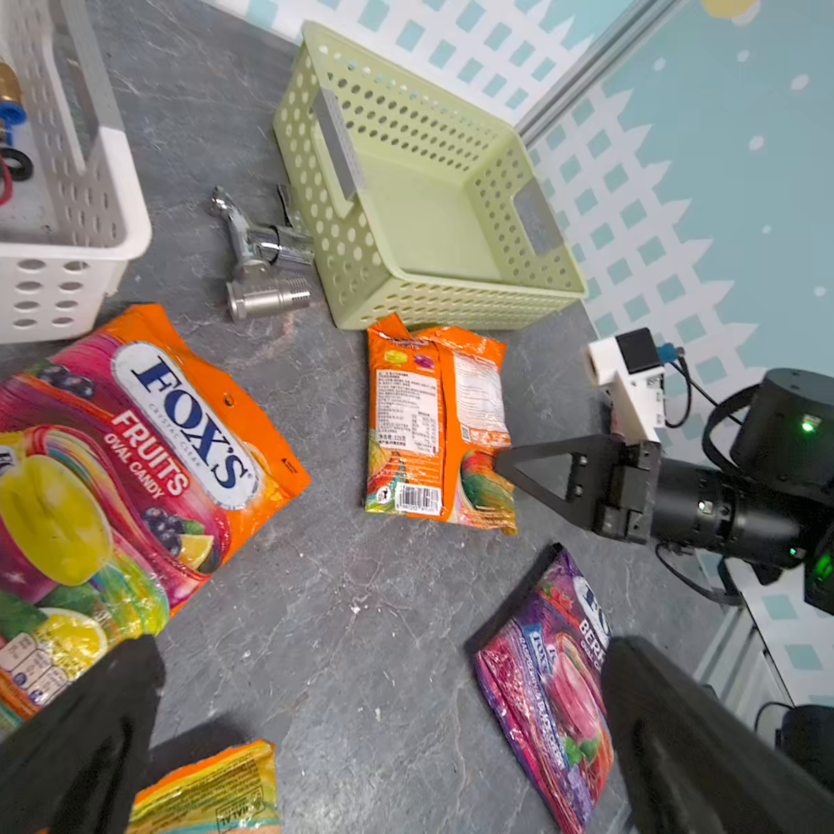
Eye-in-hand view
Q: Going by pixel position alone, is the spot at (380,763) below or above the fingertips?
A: below
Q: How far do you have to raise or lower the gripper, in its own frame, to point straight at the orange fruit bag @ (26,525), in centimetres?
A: 3.6 down
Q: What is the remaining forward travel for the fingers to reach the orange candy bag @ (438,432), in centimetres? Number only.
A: 24.1
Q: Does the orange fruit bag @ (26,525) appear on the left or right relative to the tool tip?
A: left
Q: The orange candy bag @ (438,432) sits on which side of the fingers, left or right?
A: right
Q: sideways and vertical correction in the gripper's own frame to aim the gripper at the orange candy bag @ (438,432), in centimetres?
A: 4.9 to the right; 8.8 down
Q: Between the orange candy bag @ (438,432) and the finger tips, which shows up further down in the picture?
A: the finger tips
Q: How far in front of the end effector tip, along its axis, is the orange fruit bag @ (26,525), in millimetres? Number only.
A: 83
